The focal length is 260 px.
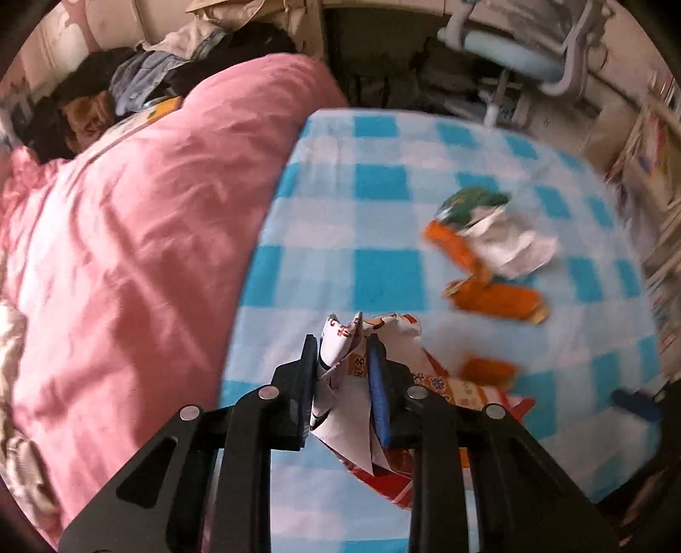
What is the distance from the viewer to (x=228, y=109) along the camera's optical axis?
0.276 meters

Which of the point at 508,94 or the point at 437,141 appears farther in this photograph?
the point at 508,94

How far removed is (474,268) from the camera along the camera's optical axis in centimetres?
17.5

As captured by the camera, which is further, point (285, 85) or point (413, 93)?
point (413, 93)

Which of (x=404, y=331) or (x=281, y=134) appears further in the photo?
(x=281, y=134)

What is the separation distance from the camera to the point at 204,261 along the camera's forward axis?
18.8 centimetres

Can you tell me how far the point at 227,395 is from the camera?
6.16 inches

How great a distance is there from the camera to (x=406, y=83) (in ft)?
3.073

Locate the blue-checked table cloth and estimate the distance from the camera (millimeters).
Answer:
(383, 264), 203 millimeters

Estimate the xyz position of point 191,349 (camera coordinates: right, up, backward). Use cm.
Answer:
(-10.3, -5.1, -15.8)

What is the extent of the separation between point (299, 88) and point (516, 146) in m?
0.349

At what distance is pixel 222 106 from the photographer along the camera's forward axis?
27.9 centimetres

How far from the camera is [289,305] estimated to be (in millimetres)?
188

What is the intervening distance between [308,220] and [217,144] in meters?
0.146

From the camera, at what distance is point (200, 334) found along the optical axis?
0.541ft

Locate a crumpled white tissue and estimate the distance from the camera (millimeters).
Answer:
(511, 247), 174 millimeters

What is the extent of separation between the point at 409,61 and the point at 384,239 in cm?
134.7

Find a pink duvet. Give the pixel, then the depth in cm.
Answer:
(128, 238), 17.7 cm

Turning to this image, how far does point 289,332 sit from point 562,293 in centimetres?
24.6

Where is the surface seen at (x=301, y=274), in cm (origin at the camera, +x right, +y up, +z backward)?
(-2.9, 0.2, -20.0)

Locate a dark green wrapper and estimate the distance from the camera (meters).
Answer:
(473, 204), 0.185 meters
